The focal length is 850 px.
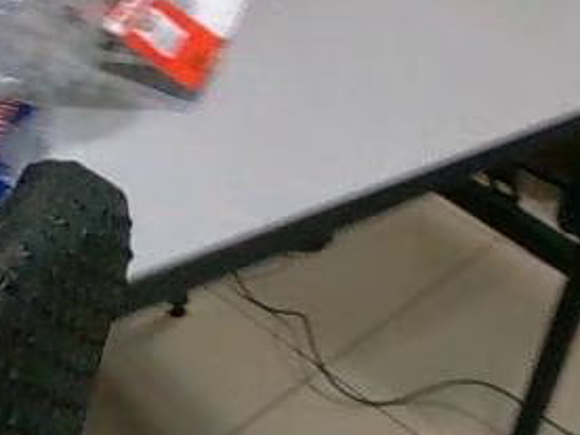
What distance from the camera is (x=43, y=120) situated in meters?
0.341

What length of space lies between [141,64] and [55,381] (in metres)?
0.316

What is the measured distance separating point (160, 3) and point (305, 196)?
0.136 meters

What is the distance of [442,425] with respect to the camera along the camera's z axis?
1183 millimetres

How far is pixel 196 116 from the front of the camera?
369 millimetres

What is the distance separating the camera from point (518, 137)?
15.88 inches

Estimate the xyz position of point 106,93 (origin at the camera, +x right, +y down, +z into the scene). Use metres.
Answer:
(-0.080, -0.055, 0.374)

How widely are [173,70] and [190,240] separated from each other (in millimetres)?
110

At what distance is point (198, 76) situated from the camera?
15.02 inches

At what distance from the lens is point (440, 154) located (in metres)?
0.373

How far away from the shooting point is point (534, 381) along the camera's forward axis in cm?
81.6

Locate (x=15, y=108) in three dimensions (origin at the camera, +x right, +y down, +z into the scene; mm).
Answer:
(-98, -40, 310)

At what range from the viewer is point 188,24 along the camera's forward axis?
1.326ft

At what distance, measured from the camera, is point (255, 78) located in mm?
410

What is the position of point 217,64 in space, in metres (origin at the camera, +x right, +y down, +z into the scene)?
(-0.036, -0.076, 0.416)

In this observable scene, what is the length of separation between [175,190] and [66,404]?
0.764 ft
